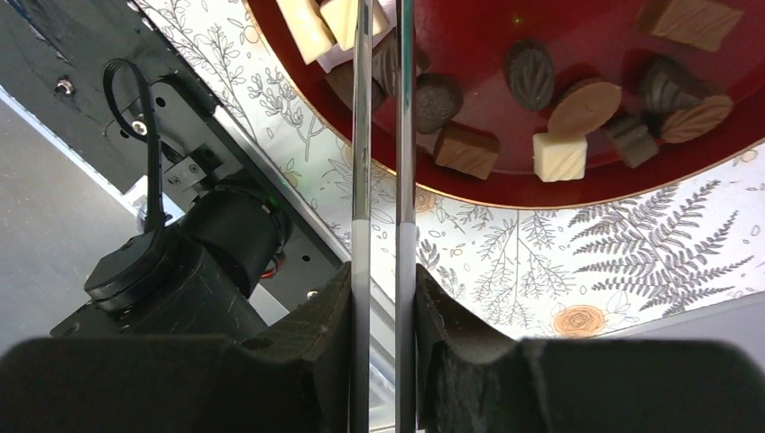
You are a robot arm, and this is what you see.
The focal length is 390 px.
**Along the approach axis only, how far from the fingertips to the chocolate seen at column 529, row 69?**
9.9 cm

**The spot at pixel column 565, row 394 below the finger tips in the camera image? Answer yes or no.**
yes

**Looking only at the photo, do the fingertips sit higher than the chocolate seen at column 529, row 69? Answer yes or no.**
no

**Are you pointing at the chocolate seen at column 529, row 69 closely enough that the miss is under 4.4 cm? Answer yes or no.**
no

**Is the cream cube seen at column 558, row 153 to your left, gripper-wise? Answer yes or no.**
no

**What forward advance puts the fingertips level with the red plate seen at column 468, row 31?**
12.1 cm

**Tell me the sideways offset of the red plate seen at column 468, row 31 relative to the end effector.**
right 4.3 cm

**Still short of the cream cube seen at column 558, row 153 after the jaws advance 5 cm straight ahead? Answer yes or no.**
yes

